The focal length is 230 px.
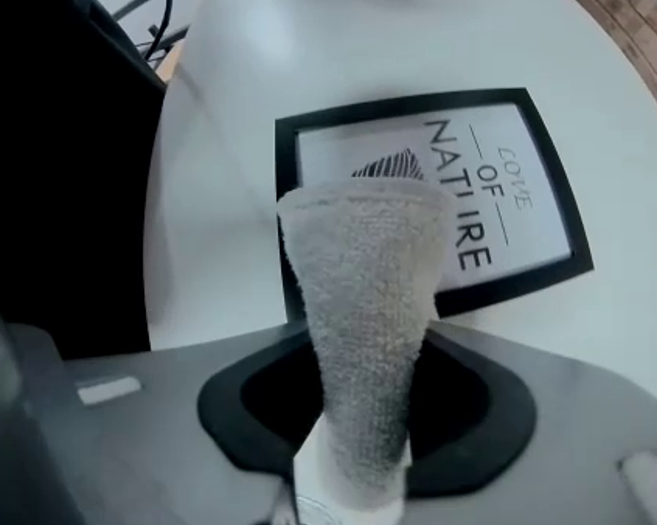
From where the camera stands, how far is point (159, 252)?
7.33 inches

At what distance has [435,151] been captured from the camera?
14.0cm

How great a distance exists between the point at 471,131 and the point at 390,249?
138 millimetres

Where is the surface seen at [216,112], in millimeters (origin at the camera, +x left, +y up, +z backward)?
(110, 131, -184)

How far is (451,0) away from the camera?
5.43 inches

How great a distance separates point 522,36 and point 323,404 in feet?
1.18

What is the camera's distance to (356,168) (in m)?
0.15

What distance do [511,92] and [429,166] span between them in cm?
11.4

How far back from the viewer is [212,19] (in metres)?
0.21

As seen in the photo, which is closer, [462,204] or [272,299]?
[462,204]

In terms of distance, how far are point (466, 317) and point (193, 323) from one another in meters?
0.19

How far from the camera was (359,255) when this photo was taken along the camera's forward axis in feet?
0.25

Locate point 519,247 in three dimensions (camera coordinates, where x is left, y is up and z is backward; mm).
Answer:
(-126, 4, -126)

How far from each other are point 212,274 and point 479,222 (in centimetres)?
19.1

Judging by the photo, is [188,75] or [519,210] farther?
[188,75]

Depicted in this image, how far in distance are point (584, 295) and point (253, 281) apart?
0.23 meters

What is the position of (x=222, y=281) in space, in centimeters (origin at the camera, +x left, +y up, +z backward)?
(7.5, -1.6, -16.9)

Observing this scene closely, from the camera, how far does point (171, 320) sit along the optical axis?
0.18m

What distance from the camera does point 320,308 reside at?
0.09 meters

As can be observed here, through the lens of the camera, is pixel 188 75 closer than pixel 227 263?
No

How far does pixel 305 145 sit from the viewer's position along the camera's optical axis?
6.30 inches
